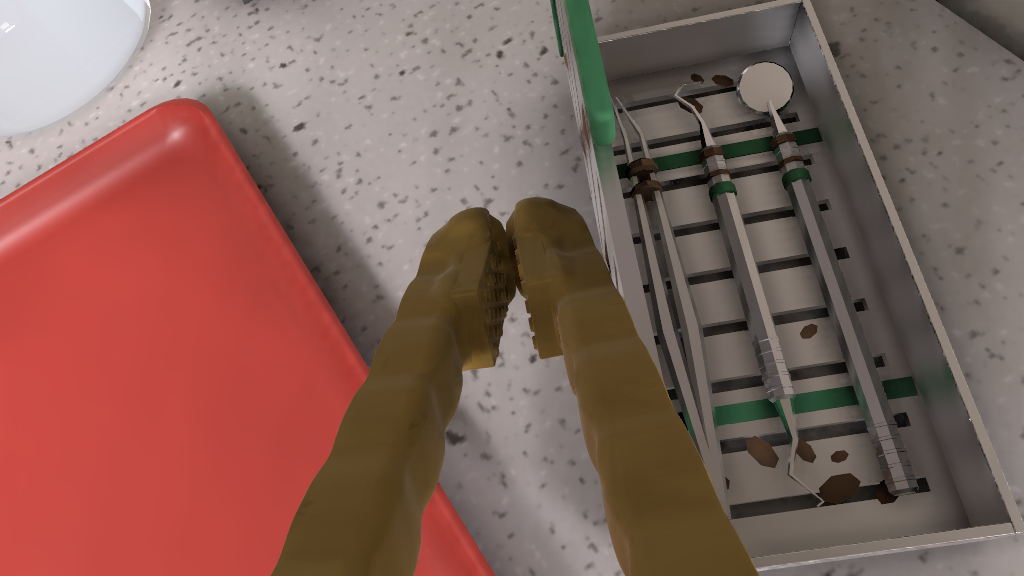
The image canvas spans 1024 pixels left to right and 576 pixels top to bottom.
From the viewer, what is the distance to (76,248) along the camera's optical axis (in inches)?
11.50

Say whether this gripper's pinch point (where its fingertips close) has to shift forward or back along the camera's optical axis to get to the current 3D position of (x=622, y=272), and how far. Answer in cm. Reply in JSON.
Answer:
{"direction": "back", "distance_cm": 4.7}

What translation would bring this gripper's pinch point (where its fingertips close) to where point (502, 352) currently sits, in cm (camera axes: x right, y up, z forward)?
(-0.3, -3.1, 7.6)

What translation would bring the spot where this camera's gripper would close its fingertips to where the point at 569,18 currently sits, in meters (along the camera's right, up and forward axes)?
(0.012, 0.045, -0.033)

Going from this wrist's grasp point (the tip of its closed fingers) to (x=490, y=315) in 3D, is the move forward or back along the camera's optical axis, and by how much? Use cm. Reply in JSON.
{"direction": "back", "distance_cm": 3.0}

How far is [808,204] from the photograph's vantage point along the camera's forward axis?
0.795 feet

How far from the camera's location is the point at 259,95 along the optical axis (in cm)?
31.7

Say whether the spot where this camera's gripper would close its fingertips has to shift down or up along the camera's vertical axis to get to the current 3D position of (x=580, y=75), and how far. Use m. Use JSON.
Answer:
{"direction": "up", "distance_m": 0.033}

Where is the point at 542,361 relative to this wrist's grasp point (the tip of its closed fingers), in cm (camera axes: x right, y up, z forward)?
(1.1, -3.4, 7.3)

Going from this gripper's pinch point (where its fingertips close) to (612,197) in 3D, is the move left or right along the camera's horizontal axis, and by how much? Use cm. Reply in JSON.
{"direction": "right", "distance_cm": 1.9}

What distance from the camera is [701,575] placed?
0.228ft

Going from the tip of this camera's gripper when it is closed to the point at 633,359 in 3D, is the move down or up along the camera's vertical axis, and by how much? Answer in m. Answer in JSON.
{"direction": "down", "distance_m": 0.019}

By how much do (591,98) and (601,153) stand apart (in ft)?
0.039

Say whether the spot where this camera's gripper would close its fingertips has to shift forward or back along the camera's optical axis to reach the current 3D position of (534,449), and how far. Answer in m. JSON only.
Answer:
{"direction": "forward", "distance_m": 0.061}

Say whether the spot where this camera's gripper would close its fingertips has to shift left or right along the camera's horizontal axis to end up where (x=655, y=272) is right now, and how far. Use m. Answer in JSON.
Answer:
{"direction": "right", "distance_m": 0.049}

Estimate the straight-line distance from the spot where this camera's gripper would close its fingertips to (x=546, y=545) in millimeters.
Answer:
101

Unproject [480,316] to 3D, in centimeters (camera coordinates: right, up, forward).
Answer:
(-0.6, -0.6, 13.9)

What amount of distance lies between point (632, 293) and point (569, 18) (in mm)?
57

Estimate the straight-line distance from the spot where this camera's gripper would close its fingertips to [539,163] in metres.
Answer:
0.114
